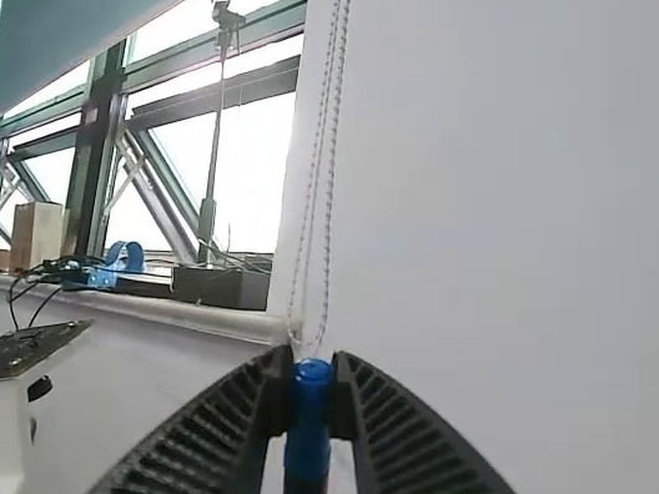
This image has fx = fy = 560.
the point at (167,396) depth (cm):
84.5
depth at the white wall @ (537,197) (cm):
49.9
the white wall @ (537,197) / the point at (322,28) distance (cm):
39.9
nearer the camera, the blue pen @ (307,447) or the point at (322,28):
blue pen @ (307,447)
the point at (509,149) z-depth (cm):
52.7
